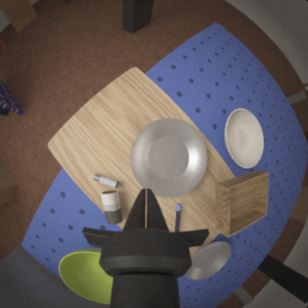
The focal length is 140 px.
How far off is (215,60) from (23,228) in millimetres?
2054

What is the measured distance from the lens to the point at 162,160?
10.74 inches

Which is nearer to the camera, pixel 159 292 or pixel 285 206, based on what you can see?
pixel 159 292

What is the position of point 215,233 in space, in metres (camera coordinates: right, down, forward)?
(0.164, 0.207, 0.293)

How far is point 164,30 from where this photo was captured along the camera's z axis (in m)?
1.220

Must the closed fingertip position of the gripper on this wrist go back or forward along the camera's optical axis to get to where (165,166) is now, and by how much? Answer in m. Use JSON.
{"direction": "forward", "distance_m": 0.129}

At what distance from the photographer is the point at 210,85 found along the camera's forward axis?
306 mm

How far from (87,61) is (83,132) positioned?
4.363 ft

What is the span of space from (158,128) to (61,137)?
0.675ft

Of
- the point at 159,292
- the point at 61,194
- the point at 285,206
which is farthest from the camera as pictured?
the point at 285,206

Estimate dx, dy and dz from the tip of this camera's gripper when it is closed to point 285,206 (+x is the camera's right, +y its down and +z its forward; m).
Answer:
(0.552, 0.177, 0.210)

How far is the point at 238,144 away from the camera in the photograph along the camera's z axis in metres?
0.307

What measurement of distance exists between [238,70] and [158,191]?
44.0 centimetres

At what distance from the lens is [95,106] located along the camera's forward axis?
10.20 inches

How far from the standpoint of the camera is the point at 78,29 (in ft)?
3.444

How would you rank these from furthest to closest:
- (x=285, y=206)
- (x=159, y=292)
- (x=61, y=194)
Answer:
(x=285, y=206) > (x=61, y=194) > (x=159, y=292)

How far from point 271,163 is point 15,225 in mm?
2210

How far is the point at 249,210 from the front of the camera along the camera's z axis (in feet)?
1.015

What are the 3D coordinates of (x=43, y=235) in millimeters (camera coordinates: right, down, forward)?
(-277, 207, 224)

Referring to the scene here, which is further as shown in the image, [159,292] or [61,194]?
[61,194]

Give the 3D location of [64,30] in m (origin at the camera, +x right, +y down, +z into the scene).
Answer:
(-1.174, -1.666, 1.014)

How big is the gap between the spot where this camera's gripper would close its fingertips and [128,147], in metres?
0.140

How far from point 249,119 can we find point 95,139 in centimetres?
37.2

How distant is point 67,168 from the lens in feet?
0.804

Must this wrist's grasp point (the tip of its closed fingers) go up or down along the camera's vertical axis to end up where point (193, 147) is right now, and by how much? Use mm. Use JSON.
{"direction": "up", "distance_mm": 52}

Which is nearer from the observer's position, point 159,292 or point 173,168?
point 159,292

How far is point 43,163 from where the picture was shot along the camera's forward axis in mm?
974
